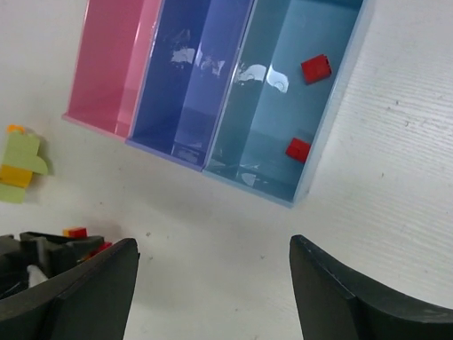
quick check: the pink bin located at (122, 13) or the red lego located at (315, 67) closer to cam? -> The red lego.
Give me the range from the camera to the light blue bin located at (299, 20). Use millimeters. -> 297 millimeters.
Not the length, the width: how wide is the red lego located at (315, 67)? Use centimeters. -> 2 centimeters.
